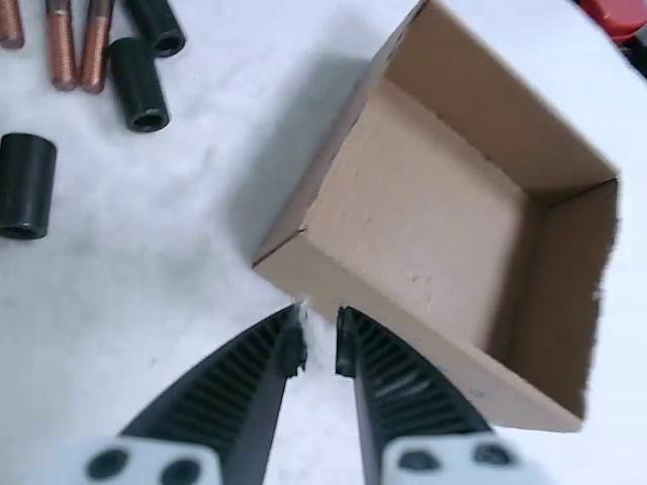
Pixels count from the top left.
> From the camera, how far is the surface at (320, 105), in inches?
9.4 in
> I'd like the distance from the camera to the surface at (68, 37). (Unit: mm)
181 mm
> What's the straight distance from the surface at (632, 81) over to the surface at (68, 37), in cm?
51.5 cm
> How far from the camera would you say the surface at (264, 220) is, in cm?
20.8 cm
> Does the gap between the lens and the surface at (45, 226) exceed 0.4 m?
No
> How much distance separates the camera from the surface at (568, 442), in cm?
31.3 cm
